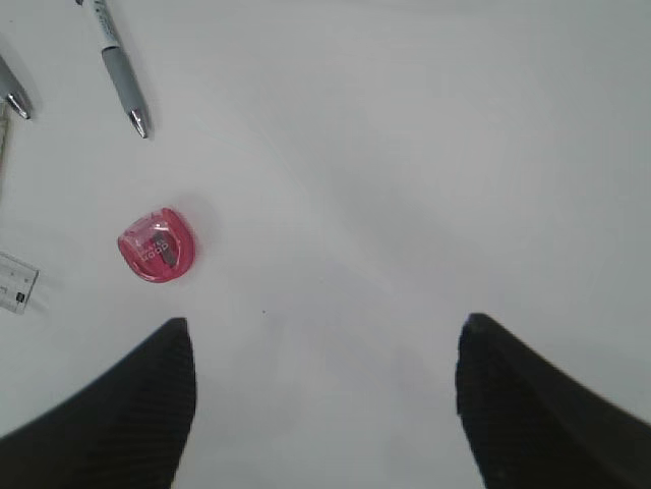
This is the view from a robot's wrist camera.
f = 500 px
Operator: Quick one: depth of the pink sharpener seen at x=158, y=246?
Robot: I'd say 11.5in.
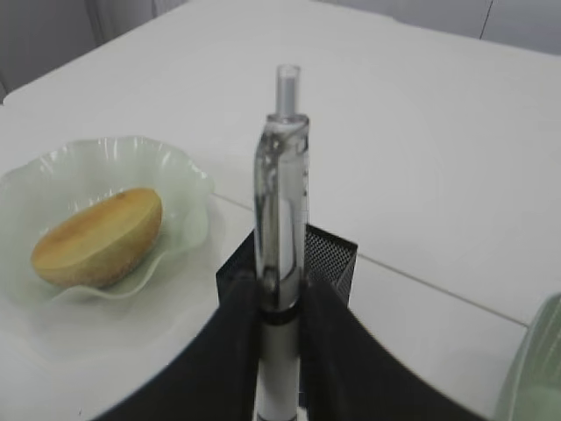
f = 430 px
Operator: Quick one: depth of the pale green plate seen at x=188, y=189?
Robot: I'd say 17.8in.
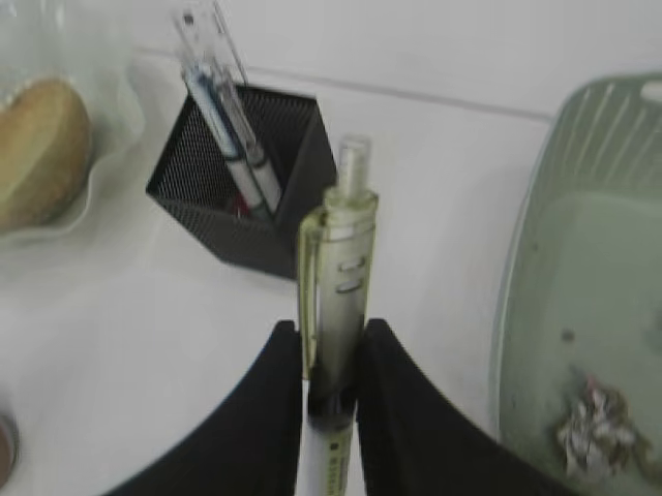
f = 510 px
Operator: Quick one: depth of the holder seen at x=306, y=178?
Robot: I'd say 10.7in.
